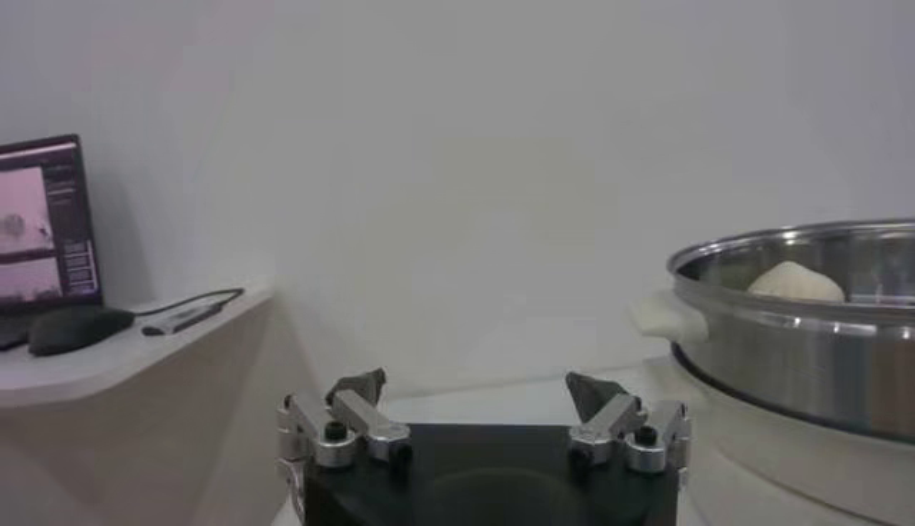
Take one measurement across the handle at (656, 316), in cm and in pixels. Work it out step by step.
Real size ≈ 5.2 cm
Opposite edges: (631, 316), (704, 316)
Size in pixels = 704 - 631 = 73 px
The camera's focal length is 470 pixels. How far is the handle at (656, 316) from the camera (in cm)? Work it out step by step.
Depth = focal length × real size / size in pixels = 470 × 5.2 / 73 = 33.5 cm
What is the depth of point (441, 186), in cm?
68.9
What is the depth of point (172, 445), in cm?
79.4
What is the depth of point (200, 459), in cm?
79.4
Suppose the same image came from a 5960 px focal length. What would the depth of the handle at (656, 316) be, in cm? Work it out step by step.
Depth = focal length × real size / size in pixels = 5960 × 5.2 / 73 = 424.5 cm
